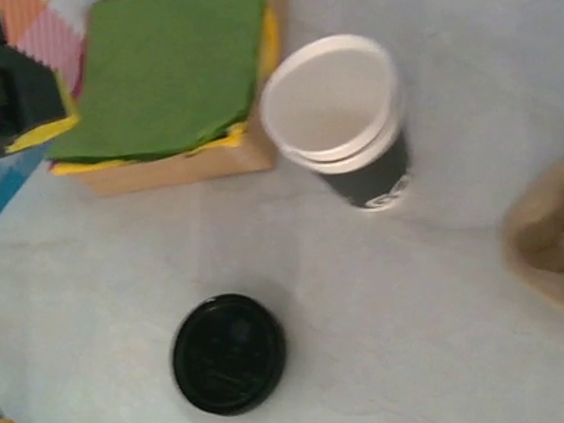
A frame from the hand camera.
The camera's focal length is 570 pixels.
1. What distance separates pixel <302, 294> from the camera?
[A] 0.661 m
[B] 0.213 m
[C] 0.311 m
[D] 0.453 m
[D] 0.453 m
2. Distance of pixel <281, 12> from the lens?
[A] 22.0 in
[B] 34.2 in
[A] 22.0 in
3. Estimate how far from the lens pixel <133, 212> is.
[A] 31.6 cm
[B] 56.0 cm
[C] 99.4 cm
[B] 56.0 cm
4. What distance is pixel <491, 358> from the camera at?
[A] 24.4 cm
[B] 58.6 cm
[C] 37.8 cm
[C] 37.8 cm
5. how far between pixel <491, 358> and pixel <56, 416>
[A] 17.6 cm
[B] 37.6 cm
[B] 37.6 cm
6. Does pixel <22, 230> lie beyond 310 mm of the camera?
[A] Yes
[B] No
[A] Yes
